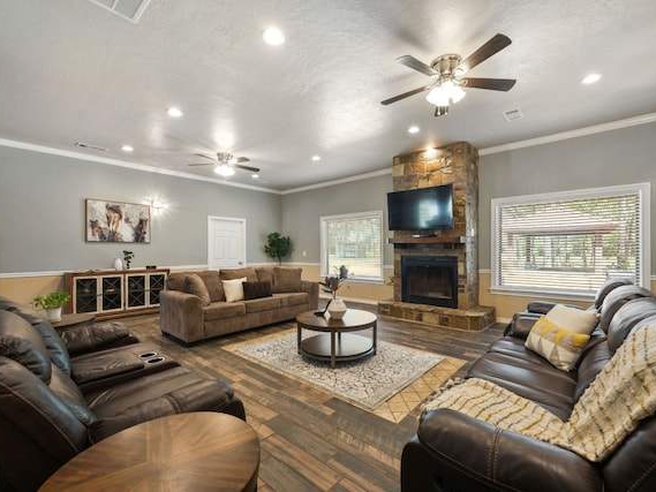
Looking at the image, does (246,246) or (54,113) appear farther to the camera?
(246,246)

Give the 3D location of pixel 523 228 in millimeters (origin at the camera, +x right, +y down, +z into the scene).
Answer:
(3077, -271, 4672)

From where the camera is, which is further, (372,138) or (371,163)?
(371,163)

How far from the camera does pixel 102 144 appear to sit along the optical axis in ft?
15.9

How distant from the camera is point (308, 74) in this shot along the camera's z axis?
2.87m

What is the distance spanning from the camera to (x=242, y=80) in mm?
2987

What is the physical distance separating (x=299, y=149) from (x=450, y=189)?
8.35ft

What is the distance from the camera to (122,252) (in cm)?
585

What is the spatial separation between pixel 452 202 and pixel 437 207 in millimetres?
242

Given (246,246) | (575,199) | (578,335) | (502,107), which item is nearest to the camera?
(578,335)

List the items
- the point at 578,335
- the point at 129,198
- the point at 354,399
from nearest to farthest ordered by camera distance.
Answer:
the point at 578,335 < the point at 354,399 < the point at 129,198

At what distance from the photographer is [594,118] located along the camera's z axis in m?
3.76

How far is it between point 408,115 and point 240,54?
2102 mm

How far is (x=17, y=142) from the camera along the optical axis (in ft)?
15.7

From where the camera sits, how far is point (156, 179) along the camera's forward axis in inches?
245

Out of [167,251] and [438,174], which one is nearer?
[438,174]

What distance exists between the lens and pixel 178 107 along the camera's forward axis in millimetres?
3589

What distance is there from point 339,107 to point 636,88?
3108mm

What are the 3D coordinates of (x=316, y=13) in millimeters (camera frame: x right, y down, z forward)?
(-77, -1621, 2119)

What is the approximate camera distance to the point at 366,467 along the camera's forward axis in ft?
5.78

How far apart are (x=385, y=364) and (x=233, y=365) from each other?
1.63 metres

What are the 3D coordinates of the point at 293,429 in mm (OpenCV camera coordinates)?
(-239, 1285, 2137)

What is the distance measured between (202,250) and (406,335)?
4887mm
